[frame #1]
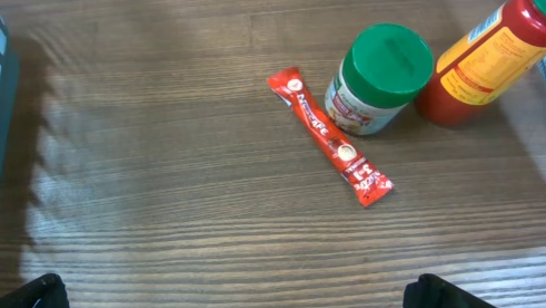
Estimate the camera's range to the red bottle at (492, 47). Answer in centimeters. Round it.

28 cm

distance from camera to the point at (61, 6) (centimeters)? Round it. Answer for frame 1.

38 cm

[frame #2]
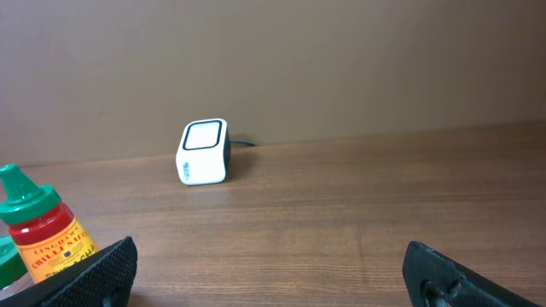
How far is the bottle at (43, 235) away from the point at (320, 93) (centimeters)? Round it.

50 cm

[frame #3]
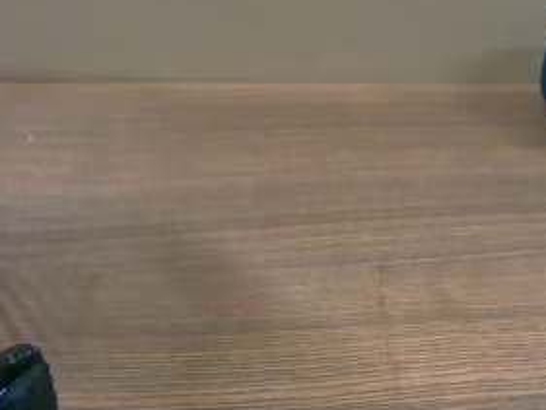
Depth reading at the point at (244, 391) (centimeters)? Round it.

32 cm

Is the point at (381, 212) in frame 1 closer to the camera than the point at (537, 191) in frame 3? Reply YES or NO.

YES

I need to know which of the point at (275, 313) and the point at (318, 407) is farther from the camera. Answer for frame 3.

The point at (275, 313)

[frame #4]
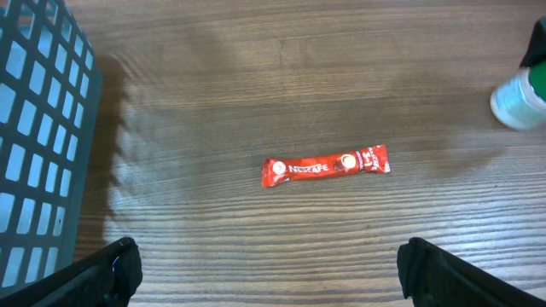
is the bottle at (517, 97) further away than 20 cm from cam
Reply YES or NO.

YES

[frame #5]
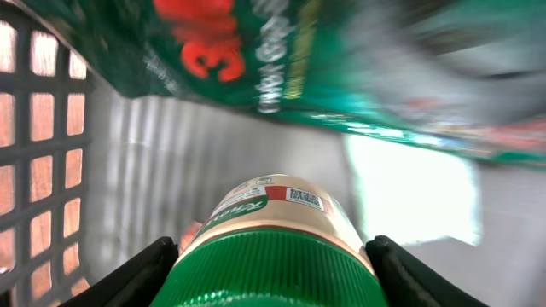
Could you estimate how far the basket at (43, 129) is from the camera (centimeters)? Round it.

15 cm

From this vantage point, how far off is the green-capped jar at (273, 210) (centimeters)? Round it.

8 cm

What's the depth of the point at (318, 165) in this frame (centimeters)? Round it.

20 cm

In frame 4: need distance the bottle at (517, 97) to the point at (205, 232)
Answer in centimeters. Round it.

40 cm

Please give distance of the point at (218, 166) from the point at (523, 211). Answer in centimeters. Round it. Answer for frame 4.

37 cm

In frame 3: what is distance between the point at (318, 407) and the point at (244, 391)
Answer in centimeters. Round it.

4 cm

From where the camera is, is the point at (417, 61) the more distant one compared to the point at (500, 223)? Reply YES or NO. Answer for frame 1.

NO

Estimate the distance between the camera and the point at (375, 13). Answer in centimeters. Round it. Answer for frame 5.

9 cm

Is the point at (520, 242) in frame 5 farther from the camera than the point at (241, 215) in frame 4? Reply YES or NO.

NO

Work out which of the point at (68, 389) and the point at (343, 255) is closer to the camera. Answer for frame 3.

The point at (68, 389)

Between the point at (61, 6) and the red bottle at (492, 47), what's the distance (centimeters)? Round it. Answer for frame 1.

41 cm

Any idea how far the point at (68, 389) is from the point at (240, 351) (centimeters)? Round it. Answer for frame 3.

8 cm

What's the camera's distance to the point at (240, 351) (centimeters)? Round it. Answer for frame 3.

34 cm

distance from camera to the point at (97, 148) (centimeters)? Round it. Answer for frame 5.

19 cm

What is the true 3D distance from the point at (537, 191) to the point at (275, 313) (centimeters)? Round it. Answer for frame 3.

23 cm

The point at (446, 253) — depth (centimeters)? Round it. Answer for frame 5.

21 cm

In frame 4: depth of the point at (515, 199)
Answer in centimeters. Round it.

33 cm

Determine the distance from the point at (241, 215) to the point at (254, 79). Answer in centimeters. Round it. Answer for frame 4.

18 cm

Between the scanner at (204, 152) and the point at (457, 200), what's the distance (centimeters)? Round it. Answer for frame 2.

41 cm

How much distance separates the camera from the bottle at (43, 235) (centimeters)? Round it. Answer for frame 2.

23 cm

